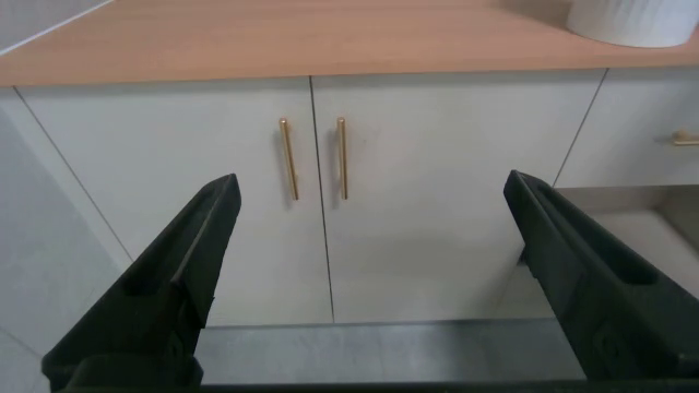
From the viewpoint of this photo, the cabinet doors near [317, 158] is 55.5 centimetres away.
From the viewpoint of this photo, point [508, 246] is 70.8 centimetres away.
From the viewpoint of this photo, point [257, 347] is 97.8 centimetres away.
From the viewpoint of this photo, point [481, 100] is 49.1 centimetres away.
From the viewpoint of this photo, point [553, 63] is 44.3 centimetres away.
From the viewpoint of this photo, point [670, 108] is 50.5 centimetres away.
